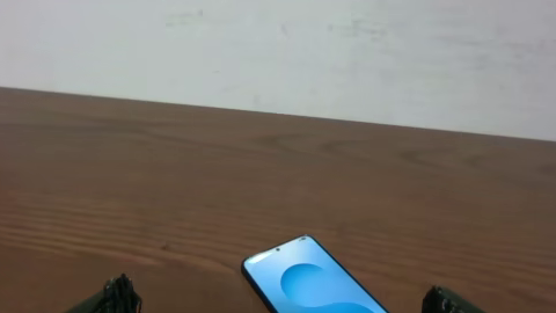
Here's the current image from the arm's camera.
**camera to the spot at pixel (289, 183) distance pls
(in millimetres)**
Maybe 442 mm.

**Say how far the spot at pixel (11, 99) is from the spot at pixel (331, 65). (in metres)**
They're about 0.500 m apart.

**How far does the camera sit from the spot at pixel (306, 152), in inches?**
20.1 in from the camera.

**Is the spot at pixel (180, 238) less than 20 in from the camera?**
Yep

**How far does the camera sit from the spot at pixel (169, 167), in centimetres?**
The spot at pixel (169, 167) sits about 45.3 cm away.

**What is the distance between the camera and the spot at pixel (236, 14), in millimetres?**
551 mm.

